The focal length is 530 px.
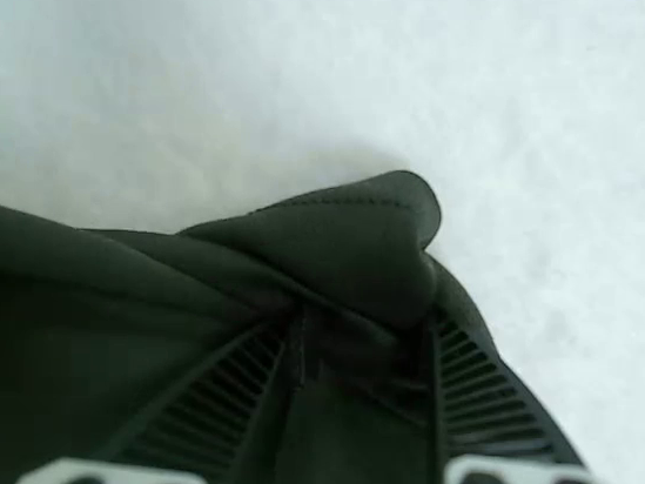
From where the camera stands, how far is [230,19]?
0.392 ft

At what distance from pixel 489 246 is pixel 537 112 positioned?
3.1cm

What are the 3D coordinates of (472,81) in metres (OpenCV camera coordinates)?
(0.033, -0.036, 0.116)

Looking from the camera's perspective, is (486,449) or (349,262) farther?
(349,262)

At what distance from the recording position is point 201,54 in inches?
4.77

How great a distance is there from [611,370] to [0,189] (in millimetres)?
150

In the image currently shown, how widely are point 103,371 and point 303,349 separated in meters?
0.05

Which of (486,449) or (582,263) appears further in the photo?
(582,263)

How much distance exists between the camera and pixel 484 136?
0.386ft

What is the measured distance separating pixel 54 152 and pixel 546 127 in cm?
11.3

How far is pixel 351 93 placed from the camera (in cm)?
11.9

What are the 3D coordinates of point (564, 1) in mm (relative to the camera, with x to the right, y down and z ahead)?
(52, -52, 113)

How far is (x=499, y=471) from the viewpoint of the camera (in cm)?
7.5

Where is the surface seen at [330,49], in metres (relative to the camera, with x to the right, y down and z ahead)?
(0.002, -0.043, 0.118)

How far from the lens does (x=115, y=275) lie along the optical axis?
4.81 inches

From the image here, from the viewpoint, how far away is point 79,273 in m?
0.12

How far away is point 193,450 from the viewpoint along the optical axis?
87 millimetres

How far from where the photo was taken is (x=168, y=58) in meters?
0.12

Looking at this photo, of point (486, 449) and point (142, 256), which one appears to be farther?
point (142, 256)

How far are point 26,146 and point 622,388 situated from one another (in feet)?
0.49

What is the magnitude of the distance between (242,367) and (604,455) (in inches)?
3.53
